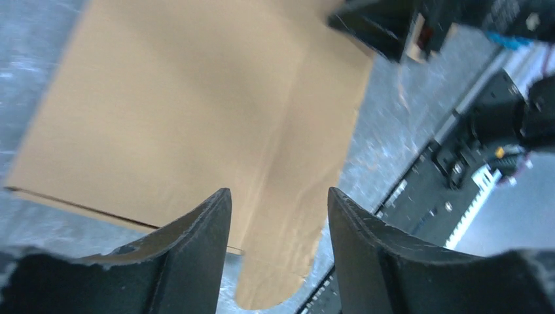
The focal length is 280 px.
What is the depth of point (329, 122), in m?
0.267
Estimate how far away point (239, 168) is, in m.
0.248
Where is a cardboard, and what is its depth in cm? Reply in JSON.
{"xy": [203, 98], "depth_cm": 23.9}
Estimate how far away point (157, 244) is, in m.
0.076
